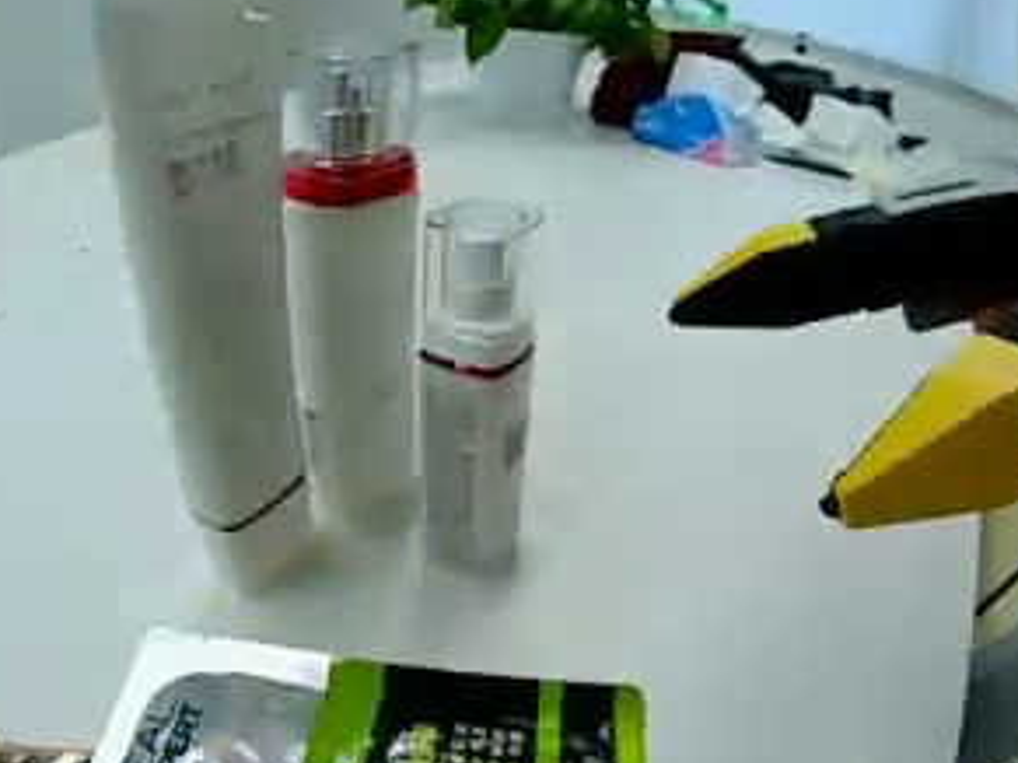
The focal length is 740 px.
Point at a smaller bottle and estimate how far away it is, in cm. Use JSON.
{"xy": [477, 351], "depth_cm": 19.7}
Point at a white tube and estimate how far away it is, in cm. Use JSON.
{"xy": [187, 54], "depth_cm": 12.9}
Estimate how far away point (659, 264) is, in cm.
50.8
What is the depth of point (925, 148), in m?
1.242
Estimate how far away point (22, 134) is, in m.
1.806
